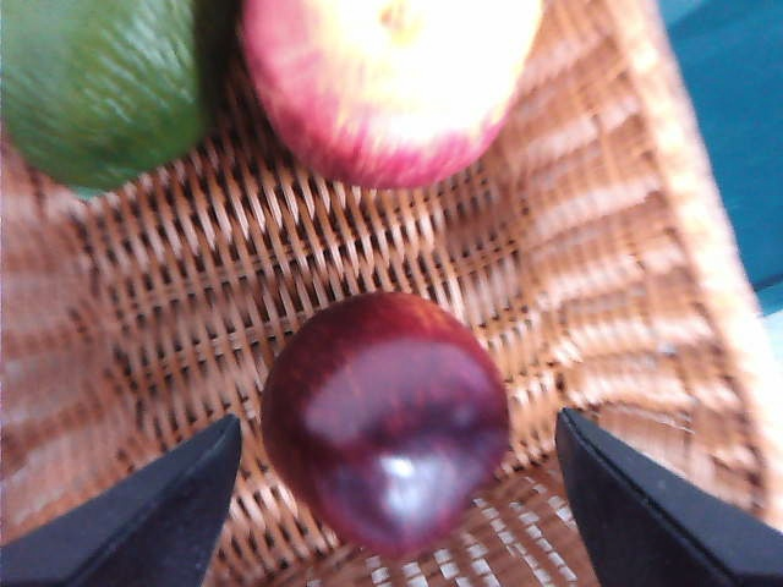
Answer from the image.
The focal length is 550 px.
[request] Which side of the image, left or right, is farther from the green fruit @ column 99, row 86?
[reply] right
[request] If this photo were mirrored left-to-right, would the red-and-yellow apple then appear to the right of the green fruit @ column 99, row 86?
[reply] no
